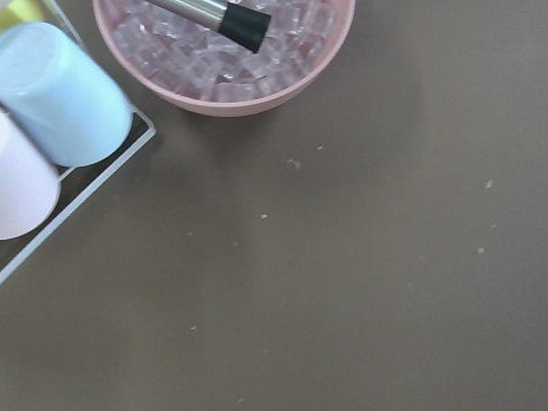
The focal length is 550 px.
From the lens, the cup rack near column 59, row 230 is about 45.6 centimeters away.
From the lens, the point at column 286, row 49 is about 44.4 centimeters away.
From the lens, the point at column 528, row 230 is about 47.4 centimeters away.
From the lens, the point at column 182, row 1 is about 39.5 centimeters away.
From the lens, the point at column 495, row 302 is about 46.0 centimeters away.
